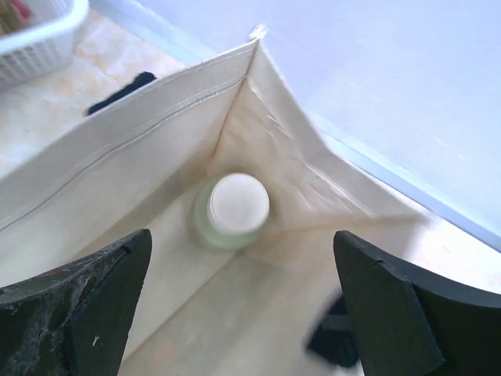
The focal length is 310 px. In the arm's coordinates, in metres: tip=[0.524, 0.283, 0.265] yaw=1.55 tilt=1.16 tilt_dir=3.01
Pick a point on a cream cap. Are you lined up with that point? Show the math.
Cream cap: pixel (231, 211)
Spot straight below the gripper: (193, 259)
Offset right in the image ≈ 0.012 m
Offset up in the image ≈ 0.029 m
Image right, in the arm's axes = (cos(yaw), sin(yaw)) = (cos(1.55), sin(1.55)) = (0.021, 1.000)
Image up, in the arm's axes = (-sin(yaw), cos(yaw)) = (-1.000, 0.021)
Move = offset right × image right + offset up × image up = 0.012 × (0.021, 1.000) + 0.029 × (-1.000, 0.021) = (-0.029, 0.013) m
New position = tip + move = (0.524, 0.283) + (-0.029, 0.013) = (0.495, 0.296) m
Distance to move = √((-0.029)² + 0.013²) = 0.032 m
Lined up (within 0.02 m)? 0.032 ≥ 0.02, so no
